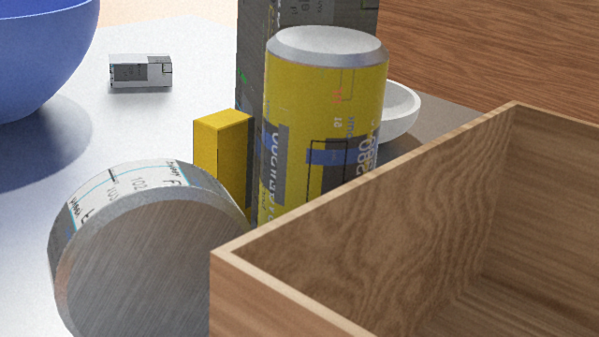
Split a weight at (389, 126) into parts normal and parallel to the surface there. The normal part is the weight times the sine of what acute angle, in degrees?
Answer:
7°
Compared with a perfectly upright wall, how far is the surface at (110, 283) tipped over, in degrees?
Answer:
0°
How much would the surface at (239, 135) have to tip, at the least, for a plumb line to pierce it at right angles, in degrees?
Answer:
90°
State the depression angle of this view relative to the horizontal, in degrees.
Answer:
26°
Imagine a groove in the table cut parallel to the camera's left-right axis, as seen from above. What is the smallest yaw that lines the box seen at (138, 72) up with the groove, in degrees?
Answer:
15°
